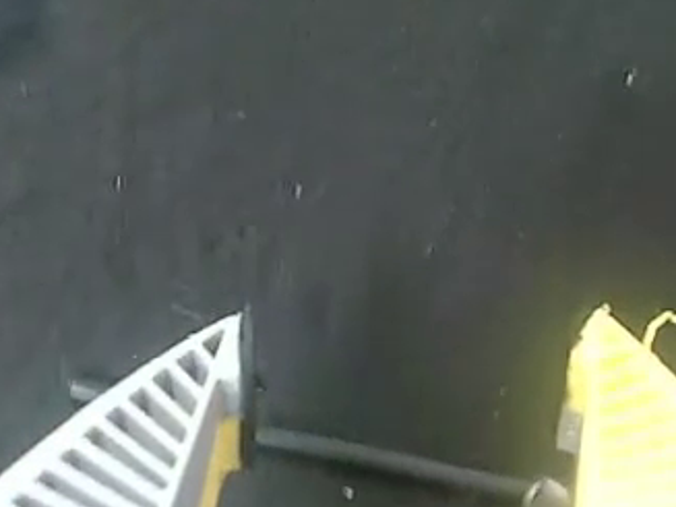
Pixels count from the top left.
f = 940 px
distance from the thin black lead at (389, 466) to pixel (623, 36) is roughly 4.5 in
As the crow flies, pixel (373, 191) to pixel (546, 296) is 1.7 in.
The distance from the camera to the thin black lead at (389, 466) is 7.1 in.
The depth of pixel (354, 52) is 8.2 in.
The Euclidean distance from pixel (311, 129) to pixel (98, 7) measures 2.1 in.
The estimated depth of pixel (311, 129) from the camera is 7.9 in.
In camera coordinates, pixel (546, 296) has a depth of 7.7 in.
